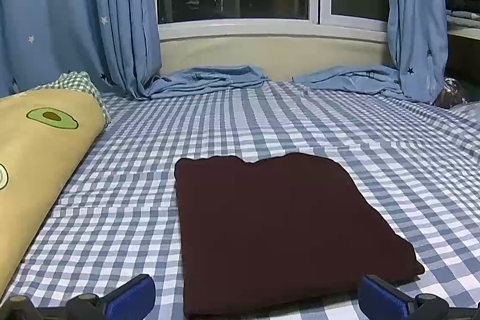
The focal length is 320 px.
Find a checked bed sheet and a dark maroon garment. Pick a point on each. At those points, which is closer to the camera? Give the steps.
Checked bed sheet: pixel (446, 204), depth: about 50.4 cm
Dark maroon garment: pixel (279, 229), depth: about 39.9 cm
Comparison: 39.9 < 50.4
Closer to the camera: dark maroon garment
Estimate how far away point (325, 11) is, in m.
1.37
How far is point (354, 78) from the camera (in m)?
1.32
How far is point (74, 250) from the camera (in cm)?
40.7
